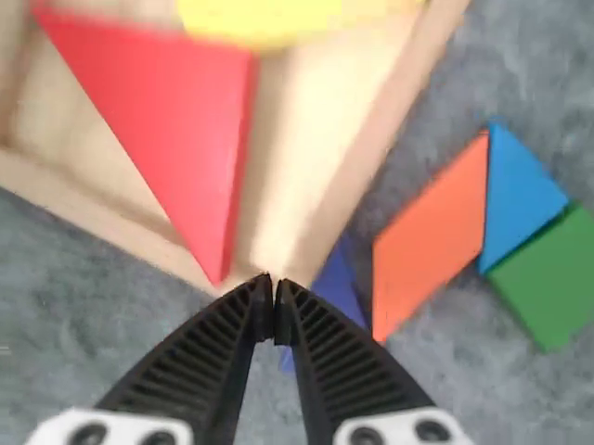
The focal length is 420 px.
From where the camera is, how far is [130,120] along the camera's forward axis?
0.416 ft

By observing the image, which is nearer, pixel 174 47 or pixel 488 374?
pixel 174 47

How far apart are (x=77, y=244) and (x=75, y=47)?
0.215 feet

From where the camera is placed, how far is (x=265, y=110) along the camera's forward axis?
13.3cm

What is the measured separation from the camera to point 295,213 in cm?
14.0

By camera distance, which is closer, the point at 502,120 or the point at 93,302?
the point at 502,120

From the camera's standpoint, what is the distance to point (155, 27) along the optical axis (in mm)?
127

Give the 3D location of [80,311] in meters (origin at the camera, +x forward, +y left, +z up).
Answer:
(0.154, 0.083, -0.032)

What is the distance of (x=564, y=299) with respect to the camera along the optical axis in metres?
0.136

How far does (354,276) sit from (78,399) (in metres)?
0.117

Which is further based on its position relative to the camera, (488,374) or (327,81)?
(488,374)

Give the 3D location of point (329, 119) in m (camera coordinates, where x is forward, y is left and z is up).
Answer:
(0.133, -0.007, 0.033)

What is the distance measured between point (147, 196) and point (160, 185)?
1.5 cm

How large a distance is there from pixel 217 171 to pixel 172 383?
6.5 cm

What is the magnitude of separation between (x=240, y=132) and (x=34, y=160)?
71mm

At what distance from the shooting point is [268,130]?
0.442ft

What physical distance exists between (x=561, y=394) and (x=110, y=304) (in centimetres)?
16.8

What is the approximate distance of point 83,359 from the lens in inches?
6.24

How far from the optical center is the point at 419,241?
135mm

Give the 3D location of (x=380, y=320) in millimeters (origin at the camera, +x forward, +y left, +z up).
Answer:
(141, -25, -33)

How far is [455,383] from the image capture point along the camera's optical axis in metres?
0.154
